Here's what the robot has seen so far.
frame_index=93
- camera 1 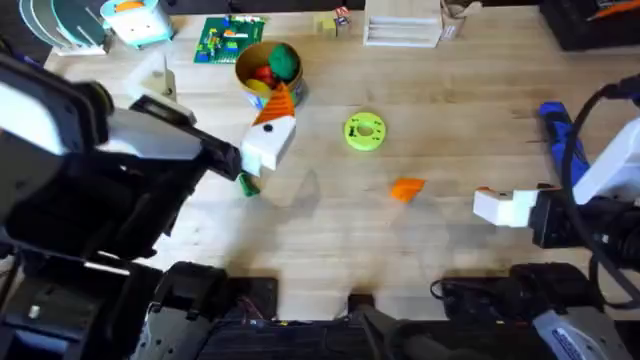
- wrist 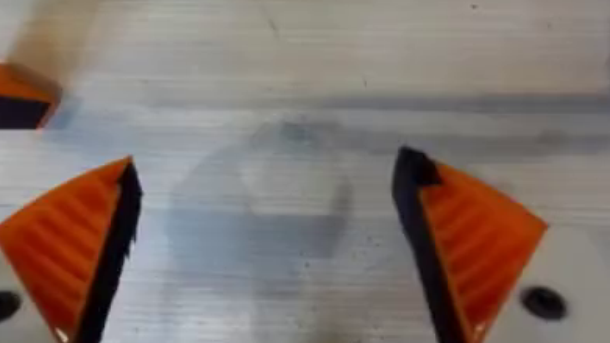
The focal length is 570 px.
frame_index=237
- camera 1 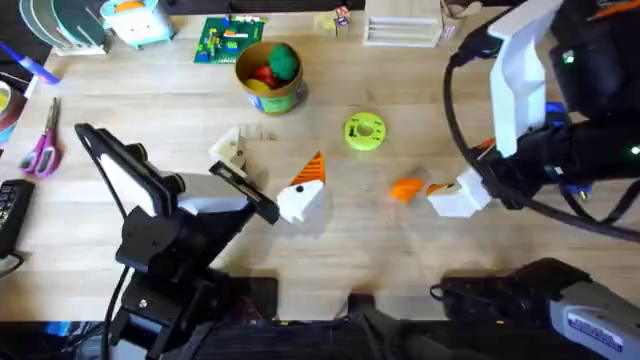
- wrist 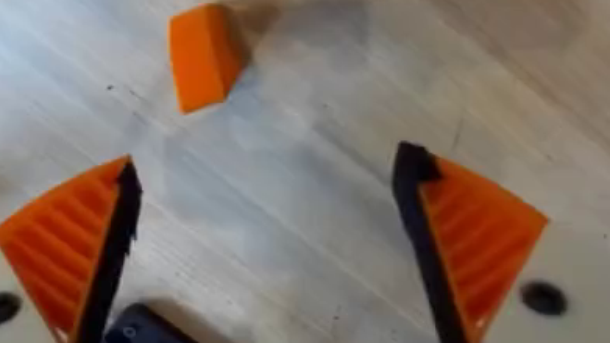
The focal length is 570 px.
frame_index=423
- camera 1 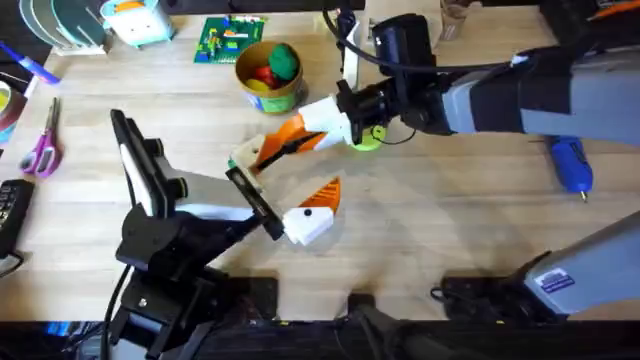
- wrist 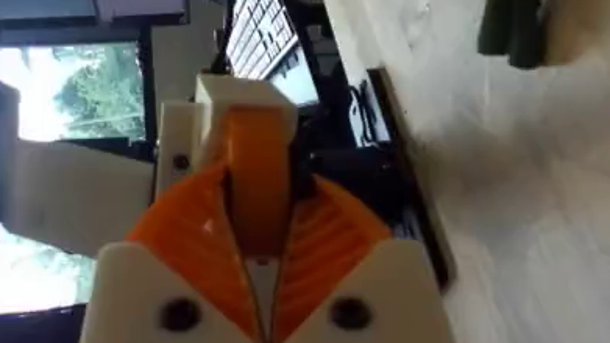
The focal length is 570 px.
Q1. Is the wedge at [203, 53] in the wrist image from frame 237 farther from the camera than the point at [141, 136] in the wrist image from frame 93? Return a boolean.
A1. False

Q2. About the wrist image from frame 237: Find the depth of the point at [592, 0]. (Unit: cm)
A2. 31.7

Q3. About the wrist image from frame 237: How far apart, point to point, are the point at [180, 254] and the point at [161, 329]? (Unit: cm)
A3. 4.8

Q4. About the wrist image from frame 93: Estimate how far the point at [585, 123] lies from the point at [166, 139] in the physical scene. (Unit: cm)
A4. 22.6

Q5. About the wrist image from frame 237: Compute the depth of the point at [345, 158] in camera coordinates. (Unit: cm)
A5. 33.3

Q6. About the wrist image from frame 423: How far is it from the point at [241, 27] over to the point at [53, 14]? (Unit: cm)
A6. 349.6

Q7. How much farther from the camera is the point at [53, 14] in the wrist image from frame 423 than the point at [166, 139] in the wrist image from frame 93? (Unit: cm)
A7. 364.5

